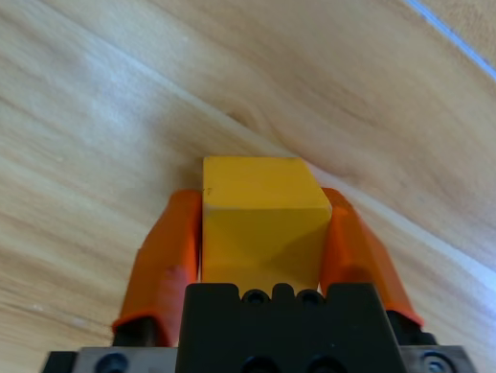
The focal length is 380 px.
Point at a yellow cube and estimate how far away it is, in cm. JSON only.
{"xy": [266, 206], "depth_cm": 11.5}
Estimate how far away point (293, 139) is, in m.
0.143
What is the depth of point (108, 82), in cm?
12.7
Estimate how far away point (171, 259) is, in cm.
10.3
